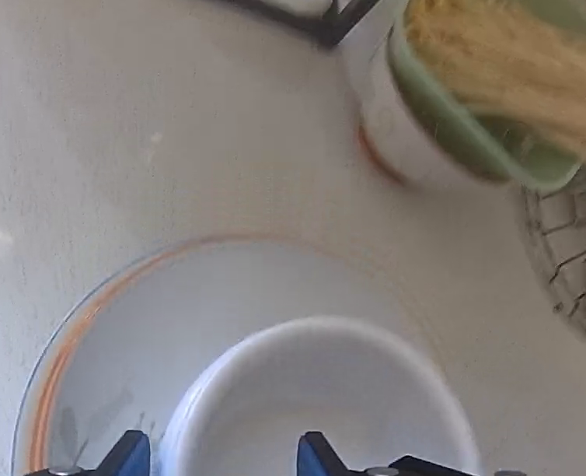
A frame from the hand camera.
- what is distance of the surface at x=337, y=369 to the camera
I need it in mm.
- ~186 millimetres
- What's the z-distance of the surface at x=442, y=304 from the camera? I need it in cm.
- ~35.4 centimetres
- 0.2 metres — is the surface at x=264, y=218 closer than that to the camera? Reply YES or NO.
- NO
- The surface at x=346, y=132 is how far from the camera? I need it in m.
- ~0.364 metres
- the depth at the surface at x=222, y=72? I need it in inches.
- ~13.0 inches
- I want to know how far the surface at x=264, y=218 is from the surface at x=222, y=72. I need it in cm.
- ~9.3 centimetres
